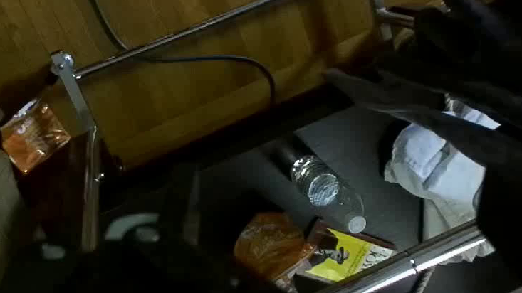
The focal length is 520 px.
Operator: Tell me the distance between the camera and the bottle. No need to be exact. Tell me briefly.
Robot: 83 cm.
Operator: Roughly how long would you say the bottle is? No need to be exact. Tell me briefly.
Robot: It measures roughly 16 cm.
